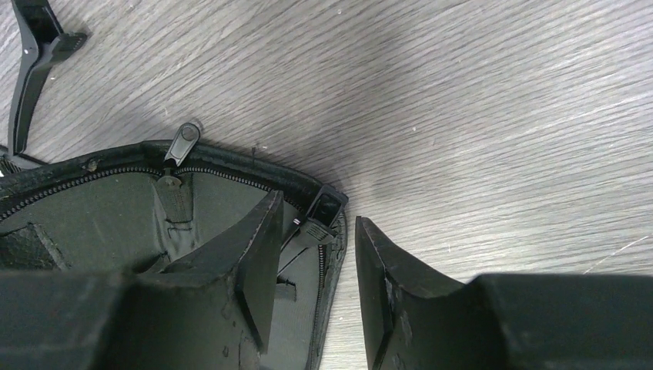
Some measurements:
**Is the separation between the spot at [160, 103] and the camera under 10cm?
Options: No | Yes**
No

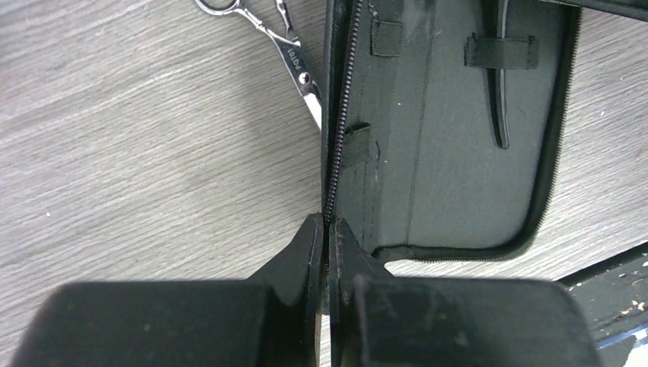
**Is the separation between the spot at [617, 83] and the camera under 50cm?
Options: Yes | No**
Yes

